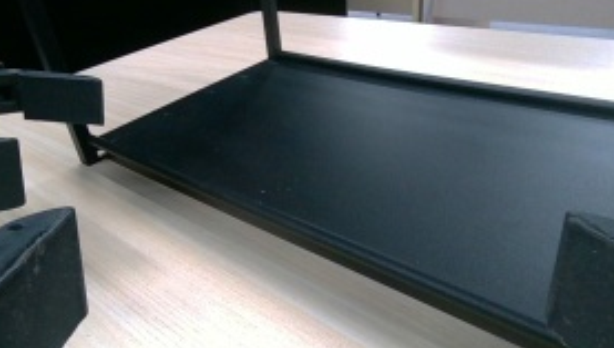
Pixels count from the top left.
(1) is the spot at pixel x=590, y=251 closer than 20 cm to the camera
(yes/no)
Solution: Yes
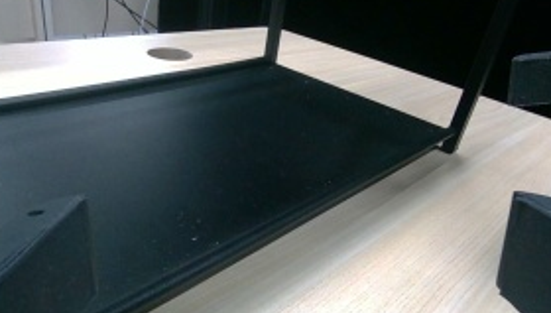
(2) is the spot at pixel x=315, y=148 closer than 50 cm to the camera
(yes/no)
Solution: Yes
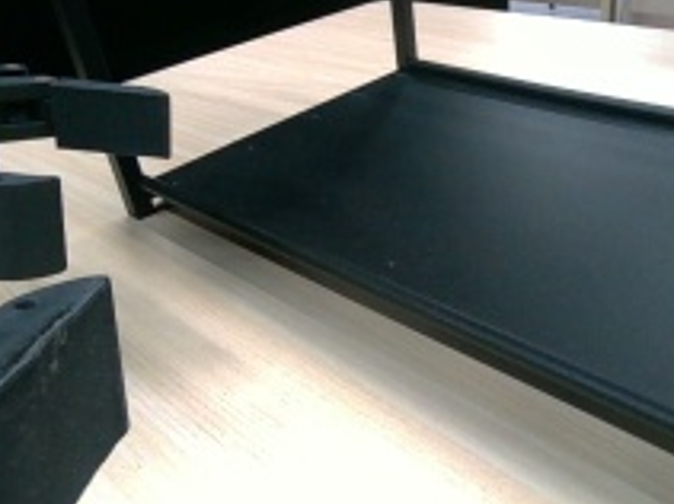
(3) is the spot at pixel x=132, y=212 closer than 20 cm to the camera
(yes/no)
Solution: No
